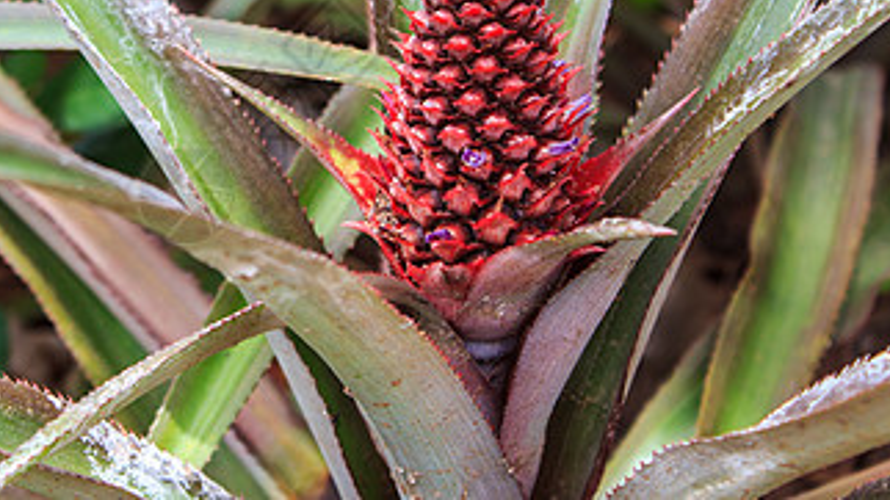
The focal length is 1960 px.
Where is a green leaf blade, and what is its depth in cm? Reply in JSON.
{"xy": [797, 252], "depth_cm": 67.0}
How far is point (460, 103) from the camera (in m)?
0.485
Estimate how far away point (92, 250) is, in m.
0.637
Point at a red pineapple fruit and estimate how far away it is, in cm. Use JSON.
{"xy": [476, 139], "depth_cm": 49.1}
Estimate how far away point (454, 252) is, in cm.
49.9
